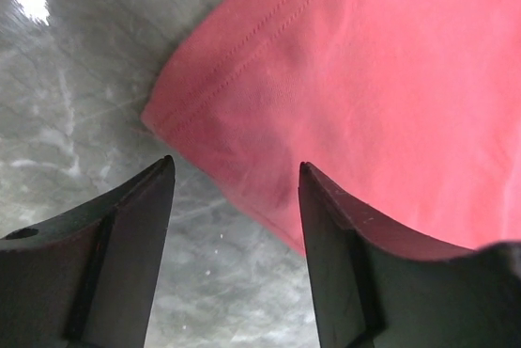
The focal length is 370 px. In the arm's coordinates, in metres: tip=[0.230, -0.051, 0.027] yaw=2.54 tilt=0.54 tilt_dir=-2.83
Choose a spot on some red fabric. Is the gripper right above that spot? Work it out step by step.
Red fabric: at (379, 55)
Going straight down, the gripper lands at: (222, 146)
Error right in the image ≈ 0.076 m
Error up in the image ≈ 0.035 m
Image right, in the arm's axes = (cos(yaw), sin(yaw)) = (cos(2.54), sin(2.54)) = (-0.824, 0.566)
Image up, in the arm's axes = (-sin(yaw), cos(yaw)) = (-0.566, -0.824)
Move = error right · image right + error up · image up = 0.076 · (-0.824, 0.566) + 0.035 · (-0.566, -0.824) = (-0.082, 0.014) m
Target = tip + move = (0.230, -0.051) + (-0.082, 0.014) = (0.148, -0.037) m
Distance to move = √((-0.082)² + 0.014²) = 0.083 m
Lined up (within 0.02 m)? 0.083 ≥ 0.02, so no
